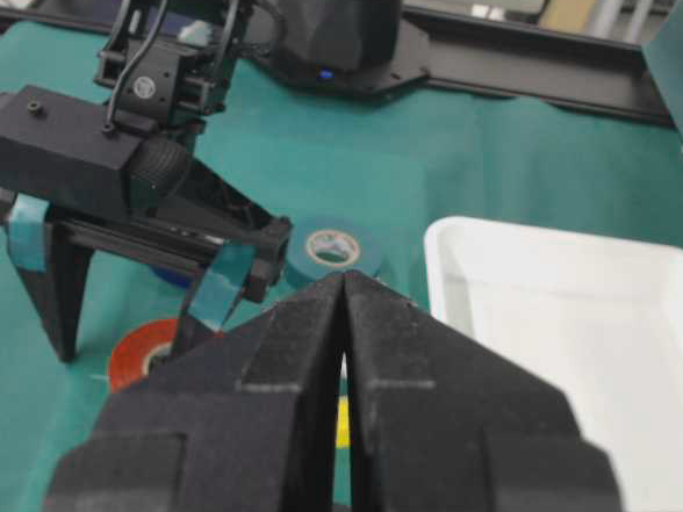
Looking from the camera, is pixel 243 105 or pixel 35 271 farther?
pixel 243 105

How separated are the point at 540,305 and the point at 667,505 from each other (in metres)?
0.158

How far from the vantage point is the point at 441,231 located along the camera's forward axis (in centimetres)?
52.3

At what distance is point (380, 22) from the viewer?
0.719m

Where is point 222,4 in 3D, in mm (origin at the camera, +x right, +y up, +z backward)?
(-55, 117, -355)

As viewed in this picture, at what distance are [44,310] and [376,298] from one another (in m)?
0.331

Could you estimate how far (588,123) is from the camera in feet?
2.475

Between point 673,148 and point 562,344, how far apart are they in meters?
0.339

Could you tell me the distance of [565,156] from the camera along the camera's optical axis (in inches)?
27.52

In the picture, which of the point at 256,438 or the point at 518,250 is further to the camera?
the point at 518,250

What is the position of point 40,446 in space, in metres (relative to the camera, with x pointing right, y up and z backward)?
(-0.159, -0.100, -0.397)

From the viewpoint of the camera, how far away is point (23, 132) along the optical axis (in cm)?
30.8

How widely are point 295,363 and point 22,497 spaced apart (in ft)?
1.164

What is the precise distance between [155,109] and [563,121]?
52.2cm

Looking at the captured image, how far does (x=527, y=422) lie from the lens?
0.063 meters

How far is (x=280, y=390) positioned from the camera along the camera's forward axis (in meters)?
0.067

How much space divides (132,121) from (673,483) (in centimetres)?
36.4

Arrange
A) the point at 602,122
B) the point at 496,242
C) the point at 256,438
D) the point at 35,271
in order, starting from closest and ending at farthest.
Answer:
the point at 256,438 → the point at 35,271 → the point at 496,242 → the point at 602,122

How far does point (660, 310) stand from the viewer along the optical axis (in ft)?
1.808

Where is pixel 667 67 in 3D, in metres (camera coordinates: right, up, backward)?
(0.337, 0.195, -0.782)

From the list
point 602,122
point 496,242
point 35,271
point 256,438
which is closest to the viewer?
point 256,438

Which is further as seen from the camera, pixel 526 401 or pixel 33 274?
pixel 33 274

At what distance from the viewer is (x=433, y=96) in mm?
746
